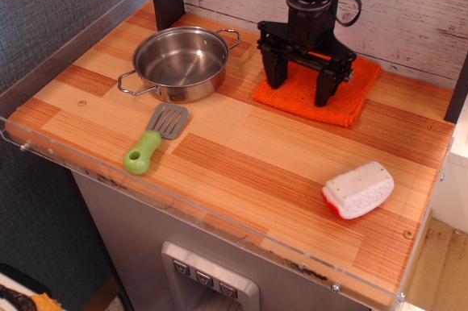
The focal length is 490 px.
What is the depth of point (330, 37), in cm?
46.7
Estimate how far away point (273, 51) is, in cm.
47.9
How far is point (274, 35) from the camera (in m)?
0.470
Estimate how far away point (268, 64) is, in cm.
48.8
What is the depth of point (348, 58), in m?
0.442
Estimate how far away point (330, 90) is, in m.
0.464
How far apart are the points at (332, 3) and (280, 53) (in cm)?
7.1
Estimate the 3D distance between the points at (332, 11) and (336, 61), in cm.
4.7
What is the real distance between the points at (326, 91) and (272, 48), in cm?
6.8
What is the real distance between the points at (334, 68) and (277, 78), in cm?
7.5
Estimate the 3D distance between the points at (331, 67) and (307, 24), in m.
0.047
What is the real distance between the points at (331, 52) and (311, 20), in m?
0.036
